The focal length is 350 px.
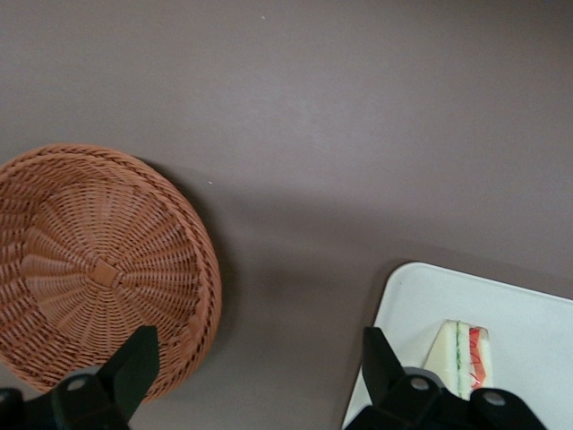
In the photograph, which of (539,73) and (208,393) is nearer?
(539,73)

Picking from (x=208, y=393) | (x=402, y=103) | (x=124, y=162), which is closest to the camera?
(x=124, y=162)

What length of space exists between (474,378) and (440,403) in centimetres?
32.3

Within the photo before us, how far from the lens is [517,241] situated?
0.378 metres

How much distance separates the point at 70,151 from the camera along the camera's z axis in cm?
34.0

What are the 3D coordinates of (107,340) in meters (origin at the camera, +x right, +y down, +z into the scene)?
(-0.219, 0.147, 0.418)

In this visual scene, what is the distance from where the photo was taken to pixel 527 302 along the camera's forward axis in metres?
0.386

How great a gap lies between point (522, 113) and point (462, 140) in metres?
0.064

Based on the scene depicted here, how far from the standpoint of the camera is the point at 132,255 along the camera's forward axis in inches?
15.65

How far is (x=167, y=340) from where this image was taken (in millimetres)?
409

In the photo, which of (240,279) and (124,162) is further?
(240,279)

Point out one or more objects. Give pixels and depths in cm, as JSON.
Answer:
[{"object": "tray", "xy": [501, 305], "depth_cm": 38.9}, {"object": "sandwich", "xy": [461, 354], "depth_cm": 37.8}]

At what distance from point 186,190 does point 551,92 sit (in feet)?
1.301

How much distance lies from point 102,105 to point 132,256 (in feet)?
0.567

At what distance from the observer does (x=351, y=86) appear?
0.363 meters

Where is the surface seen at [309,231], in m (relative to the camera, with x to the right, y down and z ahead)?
(0.023, 0.013, 0.393)

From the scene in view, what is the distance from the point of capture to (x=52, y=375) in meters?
0.398

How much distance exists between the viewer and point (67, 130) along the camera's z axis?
0.393 meters
